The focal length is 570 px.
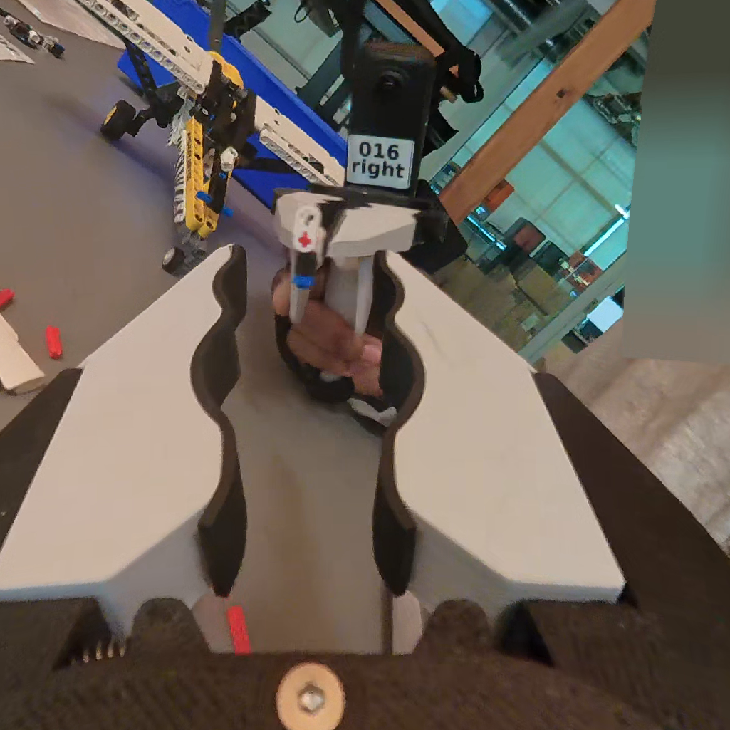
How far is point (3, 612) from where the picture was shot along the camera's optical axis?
0.060 meters

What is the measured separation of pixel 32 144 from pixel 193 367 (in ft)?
1.014

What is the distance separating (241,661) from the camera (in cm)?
5.5

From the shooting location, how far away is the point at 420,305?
111 mm

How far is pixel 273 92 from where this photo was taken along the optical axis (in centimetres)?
55.5

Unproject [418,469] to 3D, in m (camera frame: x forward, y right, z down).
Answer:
(0.080, 0.006, 0.013)

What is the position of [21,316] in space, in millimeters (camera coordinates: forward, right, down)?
(207, -132, -20)

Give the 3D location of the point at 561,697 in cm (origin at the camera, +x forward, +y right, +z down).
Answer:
(5.6, 1.7, 2.9)

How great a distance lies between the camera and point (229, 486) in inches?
3.04

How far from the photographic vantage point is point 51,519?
6.9 centimetres

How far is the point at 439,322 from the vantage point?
0.350ft

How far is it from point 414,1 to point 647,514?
1921 millimetres

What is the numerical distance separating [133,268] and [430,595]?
0.271 metres

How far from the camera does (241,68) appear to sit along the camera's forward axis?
542 millimetres

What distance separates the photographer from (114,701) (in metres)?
0.052
